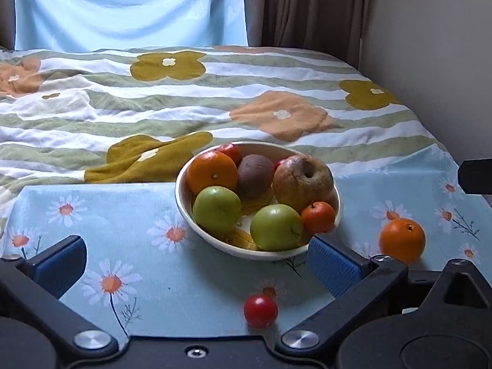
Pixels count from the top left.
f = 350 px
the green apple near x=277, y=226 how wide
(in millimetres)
About 56 millimetres across.
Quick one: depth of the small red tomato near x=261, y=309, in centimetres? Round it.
It's roughly 30 centimetres from the lens.
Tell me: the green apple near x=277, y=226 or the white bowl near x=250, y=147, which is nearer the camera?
The green apple is nearer.
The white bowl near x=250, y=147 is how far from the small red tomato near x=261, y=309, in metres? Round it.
0.25 metres
